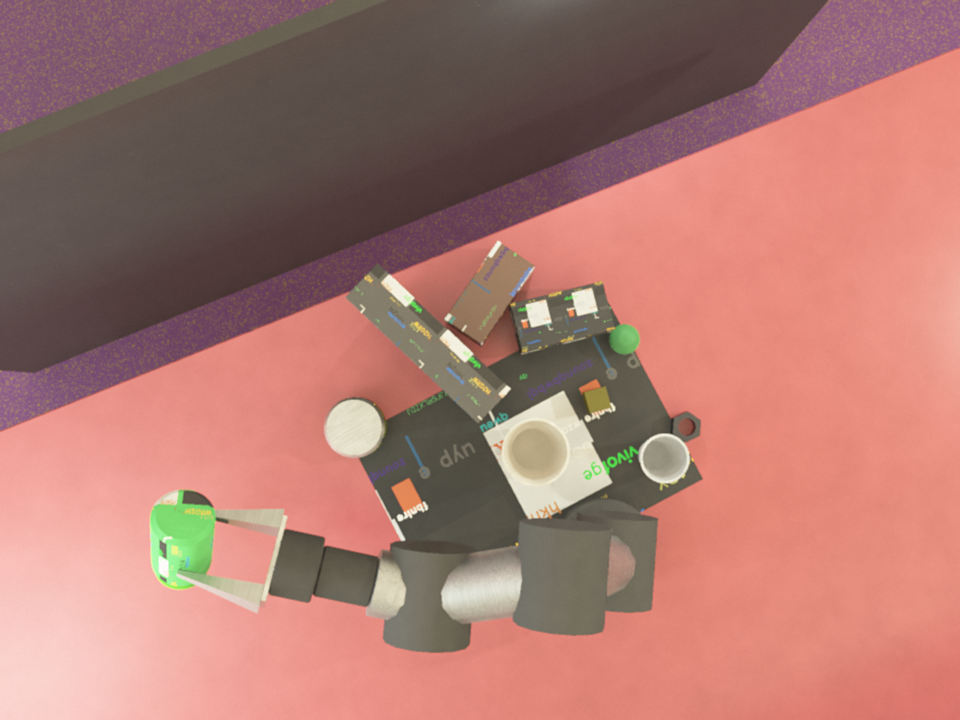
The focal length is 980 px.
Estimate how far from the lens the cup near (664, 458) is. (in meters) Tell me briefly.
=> 1.40 m, roughly.
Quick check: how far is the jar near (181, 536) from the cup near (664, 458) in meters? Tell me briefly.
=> My estimate is 0.67 m.
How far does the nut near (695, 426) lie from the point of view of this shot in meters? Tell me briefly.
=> The camera is 1.39 m from the nut near (695, 426).
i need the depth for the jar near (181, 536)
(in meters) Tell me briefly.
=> 1.08 m from the camera.
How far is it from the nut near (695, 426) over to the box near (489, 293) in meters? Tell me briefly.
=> Estimated: 0.35 m.
